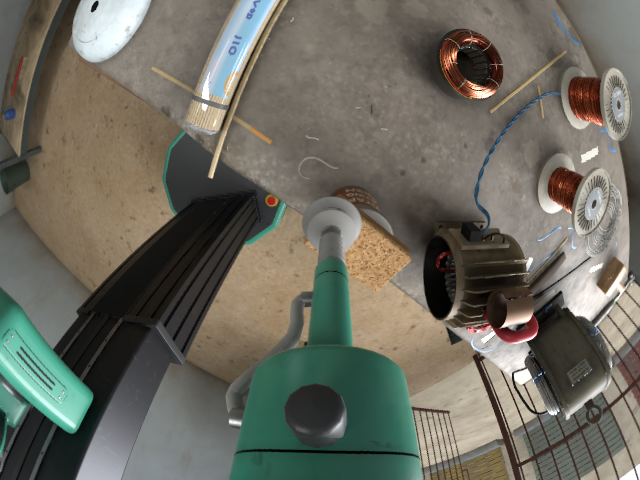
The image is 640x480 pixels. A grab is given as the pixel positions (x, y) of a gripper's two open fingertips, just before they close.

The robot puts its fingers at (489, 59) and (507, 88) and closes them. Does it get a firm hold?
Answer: No

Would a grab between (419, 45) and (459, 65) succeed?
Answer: Yes

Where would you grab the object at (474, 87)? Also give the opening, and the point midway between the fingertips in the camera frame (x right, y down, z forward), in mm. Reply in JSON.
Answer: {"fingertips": [[466, 75], [477, 108]], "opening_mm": 50, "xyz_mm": [208, -203, 260]}

